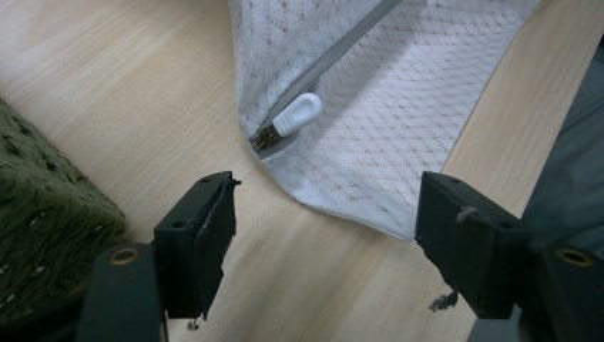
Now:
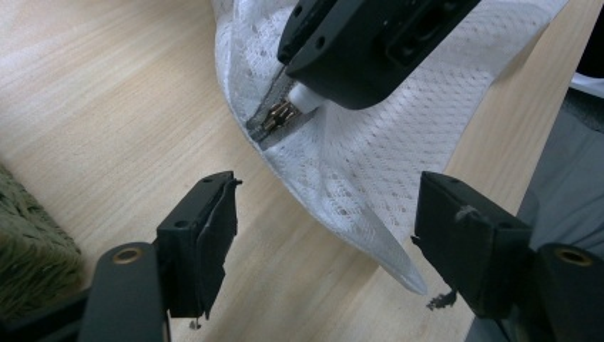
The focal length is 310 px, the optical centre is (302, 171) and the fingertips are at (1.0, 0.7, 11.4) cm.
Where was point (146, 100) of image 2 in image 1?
[169, 75]
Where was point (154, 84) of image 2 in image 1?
[175, 59]
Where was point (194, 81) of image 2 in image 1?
[212, 54]
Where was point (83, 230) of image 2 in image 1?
[124, 197]
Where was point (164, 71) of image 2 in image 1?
[184, 46]
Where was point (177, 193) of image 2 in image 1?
[205, 160]
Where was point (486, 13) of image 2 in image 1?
out of view
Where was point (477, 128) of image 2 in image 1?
[502, 80]
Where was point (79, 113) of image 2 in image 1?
[109, 91]
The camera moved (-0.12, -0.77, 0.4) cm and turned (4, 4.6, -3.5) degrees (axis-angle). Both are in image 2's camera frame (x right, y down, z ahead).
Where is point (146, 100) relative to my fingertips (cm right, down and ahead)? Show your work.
Same point in image 1: (169, 75)
Lens distortion: small
Without the rotation = (169, 75) rotated by (-4, -4.6, 3.5) degrees = (147, 86)
Disparity in y = 86 − 100 = -14 px
Pixels from centre = 86 − 171 = -85 px
Depth = (focal length × move down − pixels from centre × move ahead) / disparity = (310 × (-0.77) − (-85) × 0.4) / (-14) = (-238.7 − (-34)) / (-14) = -204.7 / (-14) = 14.6 cm
Right of the camera = (x − centre x) × depth / focal length = (146 − 302) × 14.6 / 310 = -7.3 cm
Down from the camera = (y − centre y) × depth / focal length = (100 − 171) × 14.6 / 310 = -3.3 cm
From the fingertips = (right, down, depth) − fingertips = (-7.3, -3.3, 14.6) − (1.0, 0.7, 11.4) = (-8.3, -4.0, 3.2) cm
Would the fingertips close on that exact spot? no
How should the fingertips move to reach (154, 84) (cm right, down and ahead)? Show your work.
Same point in image 1: (175, 59)
Lens distortion: small
Without the rotation = (175, 59) rotated by (-4, -4.6, 3.5) degrees = (155, 71)
Disparity in y = 71 − 84 = -13 px
Pixels from centre = 71 − 171 = -100 px
Depth = (focal length × move down − pixels from centre × move ahead) / disparity = (310 × (-0.77) − (-100) × 0.4) / (-13) = (-238.7 − (-40)) / (-13) = -198.7 / (-13) = 15.3 cm
Right of the camera = (x − centre x) × depth / focal length = (154 − 302) × 15.3 / 310 = -7.3 cm
Down from the camera = (y − centre y) × depth / focal length = (84 − 171) × 15.3 / 310 = -4.3 cm
From the fingertips = (right, down, depth) − fingertips = (-7.3, -4.3, 15.3) − (1.0, 0.7, 11.4) = (-8.3, -5.0, 3.9) cm
Would the fingertips close on that exact spot? no
